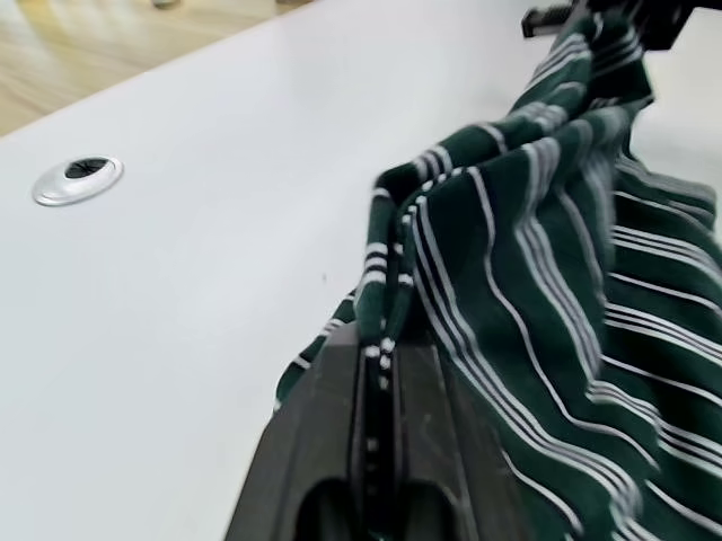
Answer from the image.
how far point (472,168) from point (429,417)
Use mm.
73

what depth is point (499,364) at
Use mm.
117

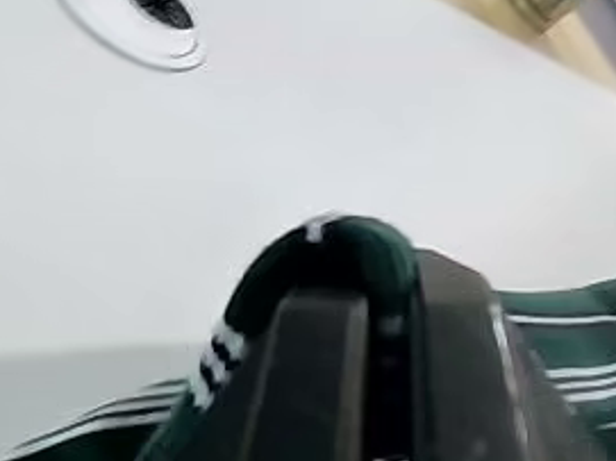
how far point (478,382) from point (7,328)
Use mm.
135

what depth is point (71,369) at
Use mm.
174

